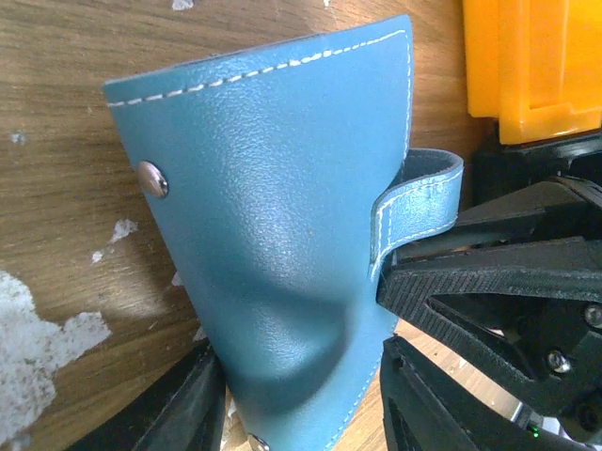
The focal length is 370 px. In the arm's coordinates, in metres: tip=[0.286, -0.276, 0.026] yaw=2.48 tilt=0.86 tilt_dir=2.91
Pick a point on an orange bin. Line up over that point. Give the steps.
Orange bin: at (533, 51)
Going straight down, the gripper lands at: (302, 361)
Offset right in the picture ~ 0.115 m
Offset up in the picture ~ 0.098 m
Picture right, in the arm's axes = (cos(yaw), sin(yaw)) = (cos(2.48), sin(2.48)) = (-0.789, 0.614)
Picture up, in the arm's axes = (-sin(yaw), cos(yaw)) = (-0.614, -0.789)
Move = offset right * picture right + offset up * picture up = 0.115 * (-0.789, 0.614) + 0.098 * (-0.614, -0.789) = (-0.151, -0.007) m
Goal = tip + move = (0.286, -0.276) + (-0.151, -0.007) = (0.135, -0.283) m
Length of the move = sqrt((-0.151)**2 + (-0.007)**2) = 0.151 m
Lined up before moving (within 0.02 m)? 0.151 >= 0.02, so no
